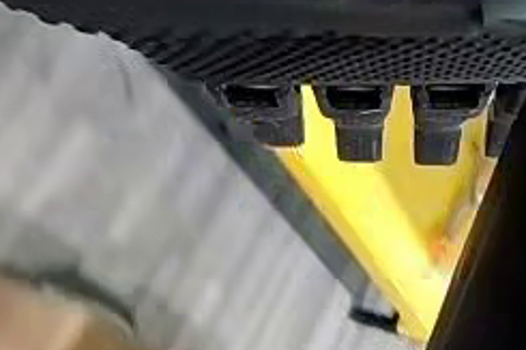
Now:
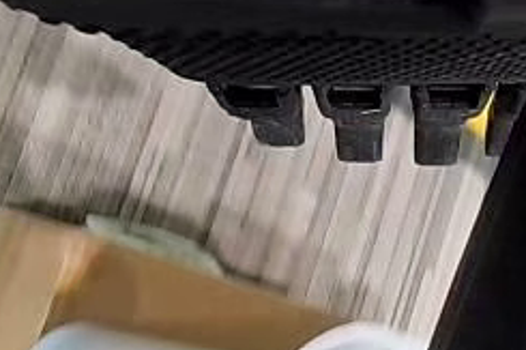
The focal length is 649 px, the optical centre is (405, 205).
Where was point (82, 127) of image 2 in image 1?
[60, 211]
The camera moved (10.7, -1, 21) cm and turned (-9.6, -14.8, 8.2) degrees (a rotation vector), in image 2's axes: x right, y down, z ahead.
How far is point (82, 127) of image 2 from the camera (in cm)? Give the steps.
Same point in image 1: (60, 211)
Lens distortion: small
Corrected for the turn = (60, 211) rotated by (9.6, 14.8, -8.2) degrees = (248, 140)
Parallax in x = 248 - 82 = 166 px
Pixels from centre = 248 - 405 = -157 px
Depth = (focal length * move right - pixels from centre * move ahead) / parallax = (649 * 10.7 - (-157) * 21) / 166 = (6944.3 - (-3297)) / 166 = 10241.3 / 166 = 61.7 cm
